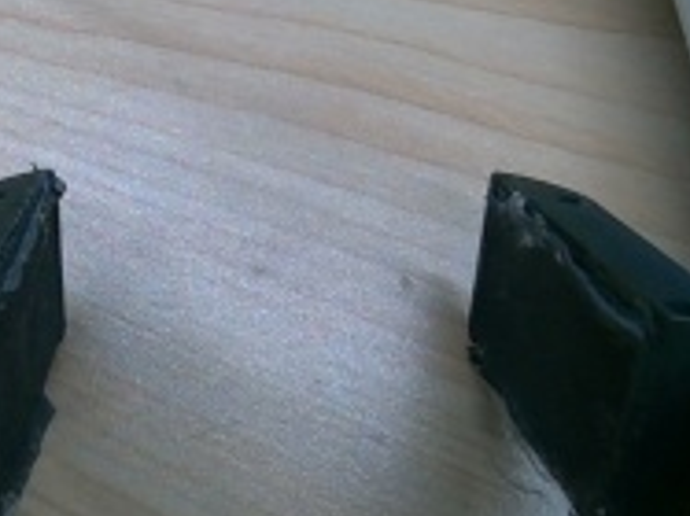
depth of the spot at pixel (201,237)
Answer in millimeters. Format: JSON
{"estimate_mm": 113}
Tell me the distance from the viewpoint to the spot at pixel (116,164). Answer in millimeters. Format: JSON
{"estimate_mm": 116}
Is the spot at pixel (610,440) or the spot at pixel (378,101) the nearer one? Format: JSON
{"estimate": "spot at pixel (610,440)"}
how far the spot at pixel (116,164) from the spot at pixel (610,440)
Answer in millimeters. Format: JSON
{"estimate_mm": 76}
